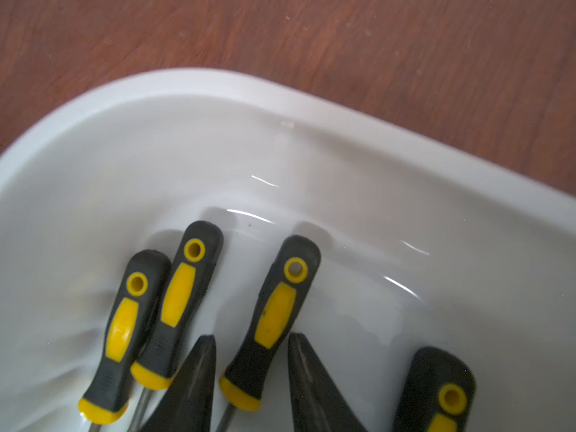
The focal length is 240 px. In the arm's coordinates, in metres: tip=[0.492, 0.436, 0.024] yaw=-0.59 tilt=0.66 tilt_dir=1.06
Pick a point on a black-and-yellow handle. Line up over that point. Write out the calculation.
Black-and-yellow handle: pixel (103, 405)
Spot straight below the gripper: (258, 352)
Offset right in the picture ≈ -0.056 m
Offset up in the picture ≈ -0.016 m
Picture right, in the arm's axes = (cos(yaw), sin(yaw)) = (cos(-0.59), sin(-0.59)) = (0.831, -0.556)
Picture up, in the arm's axes = (-sin(yaw), cos(yaw)) = (0.556, 0.831)
Move = offset right × picture right + offset up × picture up = -0.056 × (0.831, -0.556) + (-0.016) × (0.556, 0.831) = (-0.055, 0.018) m
New position = tip + move = (0.492, 0.436) + (-0.055, 0.018) = (0.437, 0.454) m
Distance to move = √((-0.055)² + 0.018²) = 0.058 m
Lined up to begin with (within 0.02 m)? 0.058 ≥ 0.02, so no
